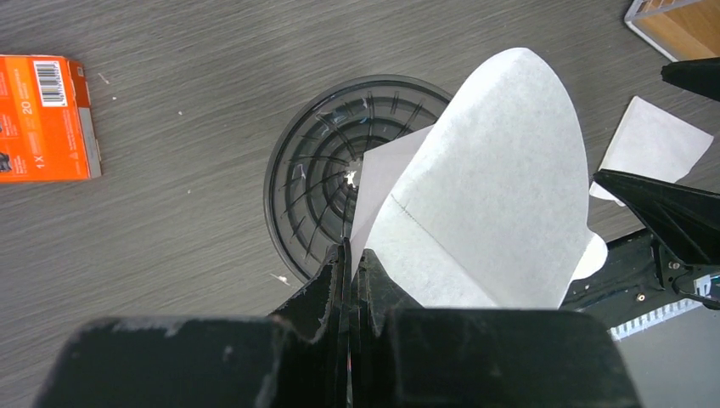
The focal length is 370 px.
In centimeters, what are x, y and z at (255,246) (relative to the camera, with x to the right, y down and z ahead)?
(-10.6, 4.3, 37.3)

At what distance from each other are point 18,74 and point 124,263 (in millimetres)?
180

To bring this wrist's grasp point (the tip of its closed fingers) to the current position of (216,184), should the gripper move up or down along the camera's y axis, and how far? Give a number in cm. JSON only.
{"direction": "up", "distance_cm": 3.8}

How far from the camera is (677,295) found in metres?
0.46

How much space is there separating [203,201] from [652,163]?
0.49 metres

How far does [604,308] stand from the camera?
1.480 ft

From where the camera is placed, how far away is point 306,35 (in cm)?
33.6

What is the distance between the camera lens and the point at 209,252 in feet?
1.21

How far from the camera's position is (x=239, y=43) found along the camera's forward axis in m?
0.33

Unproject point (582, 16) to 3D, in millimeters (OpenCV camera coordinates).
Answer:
(226, -191, 369)

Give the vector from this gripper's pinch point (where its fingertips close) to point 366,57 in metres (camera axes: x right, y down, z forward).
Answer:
(0.009, -0.158, 0.198)

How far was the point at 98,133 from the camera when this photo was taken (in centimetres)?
32.8

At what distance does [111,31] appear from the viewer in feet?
1.02

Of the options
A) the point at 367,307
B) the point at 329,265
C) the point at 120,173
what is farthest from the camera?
the point at 120,173

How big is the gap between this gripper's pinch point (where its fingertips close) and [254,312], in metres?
0.28

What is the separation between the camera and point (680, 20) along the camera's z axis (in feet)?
1.22

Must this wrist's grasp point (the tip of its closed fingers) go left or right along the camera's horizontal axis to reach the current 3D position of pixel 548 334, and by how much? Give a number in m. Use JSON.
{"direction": "right", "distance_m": 0.020}

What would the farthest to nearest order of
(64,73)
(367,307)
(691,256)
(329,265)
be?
1. (64,73)
2. (691,256)
3. (329,265)
4. (367,307)

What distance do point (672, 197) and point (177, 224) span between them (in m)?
0.39

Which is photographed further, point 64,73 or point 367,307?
point 64,73

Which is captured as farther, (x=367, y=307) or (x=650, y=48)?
(x=650, y=48)

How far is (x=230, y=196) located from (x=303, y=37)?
0.17 metres

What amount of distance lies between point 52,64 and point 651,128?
23.00 inches

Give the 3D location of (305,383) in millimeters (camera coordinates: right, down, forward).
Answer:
(-7, 22, 44)

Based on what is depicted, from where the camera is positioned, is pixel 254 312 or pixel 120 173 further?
pixel 254 312

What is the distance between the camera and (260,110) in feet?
1.13

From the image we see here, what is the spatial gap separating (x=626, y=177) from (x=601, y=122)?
20.2 cm
